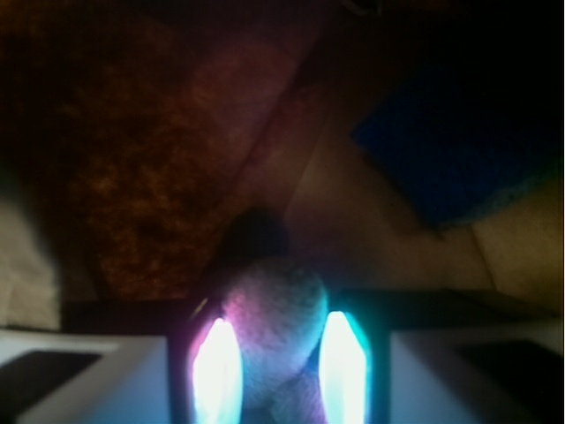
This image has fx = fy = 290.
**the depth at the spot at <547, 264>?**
6.6 cm

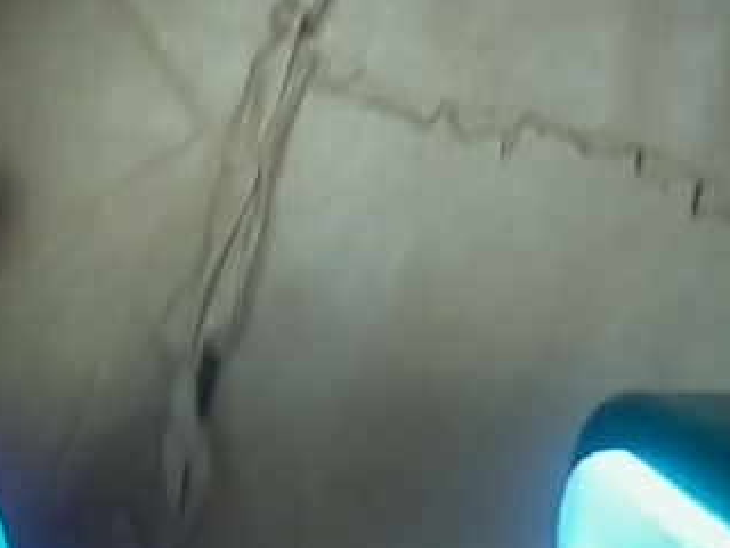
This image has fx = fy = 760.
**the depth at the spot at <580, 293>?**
14.9 cm

